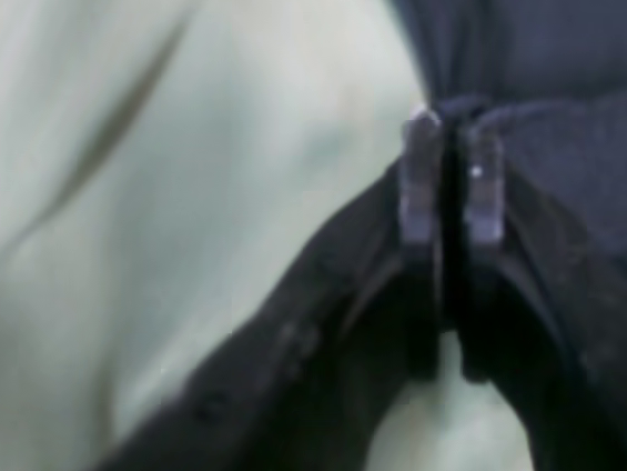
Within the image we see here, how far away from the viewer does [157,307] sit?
0.185 meters

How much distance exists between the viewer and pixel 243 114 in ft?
0.613

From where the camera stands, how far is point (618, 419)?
0.056 meters

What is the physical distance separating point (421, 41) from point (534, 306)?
0.126 meters

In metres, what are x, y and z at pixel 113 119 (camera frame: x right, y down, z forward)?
(-0.056, -0.034, 0.191)

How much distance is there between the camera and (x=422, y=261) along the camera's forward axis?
0.087 m

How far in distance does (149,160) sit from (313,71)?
2.12 inches

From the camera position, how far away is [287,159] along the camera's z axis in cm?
18.4

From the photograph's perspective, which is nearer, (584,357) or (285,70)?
(584,357)

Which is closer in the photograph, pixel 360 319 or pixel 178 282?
pixel 360 319

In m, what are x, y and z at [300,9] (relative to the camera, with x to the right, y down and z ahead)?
(-0.003, -0.069, 0.188)

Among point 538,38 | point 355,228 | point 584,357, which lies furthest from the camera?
point 538,38

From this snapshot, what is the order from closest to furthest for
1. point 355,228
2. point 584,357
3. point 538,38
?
point 584,357 → point 355,228 → point 538,38

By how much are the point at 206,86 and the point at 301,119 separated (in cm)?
2.9

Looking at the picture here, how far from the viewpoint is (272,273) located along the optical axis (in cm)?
18.2

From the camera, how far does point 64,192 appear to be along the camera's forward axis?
0.191 metres

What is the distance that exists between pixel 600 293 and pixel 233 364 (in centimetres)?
4.5

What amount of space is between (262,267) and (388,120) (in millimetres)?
57

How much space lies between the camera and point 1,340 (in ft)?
0.623

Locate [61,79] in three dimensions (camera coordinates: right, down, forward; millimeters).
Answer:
(-71, -46, 194)

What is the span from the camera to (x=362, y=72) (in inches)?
7.24

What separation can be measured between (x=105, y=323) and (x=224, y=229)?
0.134 feet

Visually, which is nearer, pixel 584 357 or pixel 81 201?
pixel 584 357
